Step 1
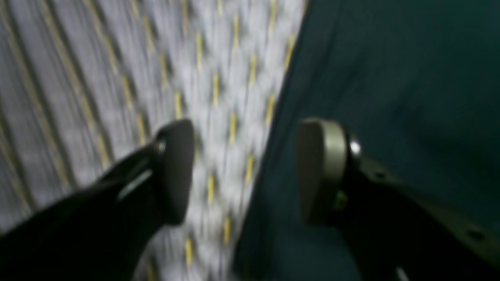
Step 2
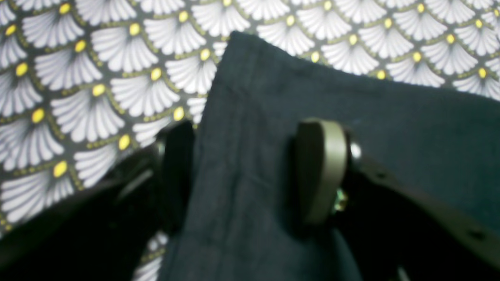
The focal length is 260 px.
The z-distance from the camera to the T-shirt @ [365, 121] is 13.7 centimetres.
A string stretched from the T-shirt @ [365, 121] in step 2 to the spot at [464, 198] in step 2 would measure 6.1 centimetres.
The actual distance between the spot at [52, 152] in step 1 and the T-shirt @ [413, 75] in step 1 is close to 24.9 centimetres.
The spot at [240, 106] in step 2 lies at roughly 12.9 centimetres from the camera.
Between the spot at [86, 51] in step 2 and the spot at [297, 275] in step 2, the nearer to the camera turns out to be the spot at [297, 275] in step 2.
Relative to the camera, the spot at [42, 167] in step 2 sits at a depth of 11.1 centimetres.
